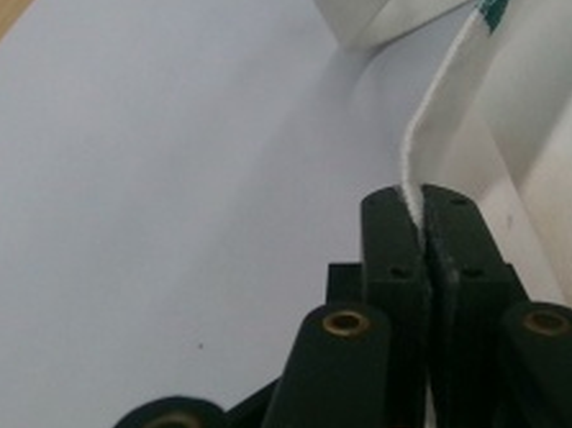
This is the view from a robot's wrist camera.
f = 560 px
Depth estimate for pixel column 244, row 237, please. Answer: 0.209 meters
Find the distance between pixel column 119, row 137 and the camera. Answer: 0.241 meters
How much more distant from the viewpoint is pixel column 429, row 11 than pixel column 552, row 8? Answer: 0.043 meters
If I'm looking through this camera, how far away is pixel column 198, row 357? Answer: 0.202 meters
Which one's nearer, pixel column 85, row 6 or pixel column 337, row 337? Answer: pixel column 337, row 337
